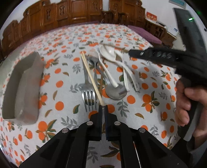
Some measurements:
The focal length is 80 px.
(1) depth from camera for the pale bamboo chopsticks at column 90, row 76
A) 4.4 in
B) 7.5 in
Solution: B) 7.5 in
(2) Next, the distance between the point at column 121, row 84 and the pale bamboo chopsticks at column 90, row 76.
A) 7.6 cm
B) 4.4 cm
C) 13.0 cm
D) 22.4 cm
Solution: A) 7.6 cm
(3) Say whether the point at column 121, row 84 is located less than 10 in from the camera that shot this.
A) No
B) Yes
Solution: B) Yes
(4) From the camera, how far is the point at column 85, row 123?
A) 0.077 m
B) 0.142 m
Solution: A) 0.077 m
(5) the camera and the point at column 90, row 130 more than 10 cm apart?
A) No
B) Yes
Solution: A) No
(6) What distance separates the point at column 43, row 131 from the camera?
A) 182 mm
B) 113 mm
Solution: B) 113 mm
